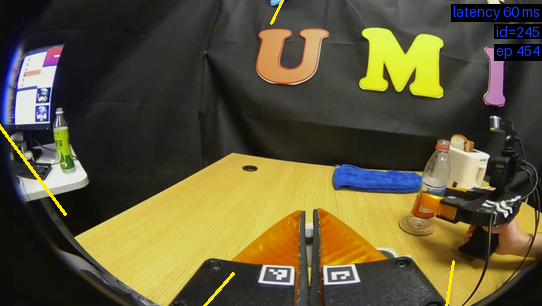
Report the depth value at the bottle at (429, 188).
28.7 cm
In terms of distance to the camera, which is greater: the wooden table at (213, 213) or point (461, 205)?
the wooden table at (213, 213)
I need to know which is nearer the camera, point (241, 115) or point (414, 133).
point (414, 133)
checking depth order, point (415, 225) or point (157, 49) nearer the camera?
point (415, 225)
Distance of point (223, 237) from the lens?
32.3 cm
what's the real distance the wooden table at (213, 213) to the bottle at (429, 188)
43.6 cm
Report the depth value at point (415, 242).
27.7 cm
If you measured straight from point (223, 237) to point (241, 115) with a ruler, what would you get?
60.9 cm
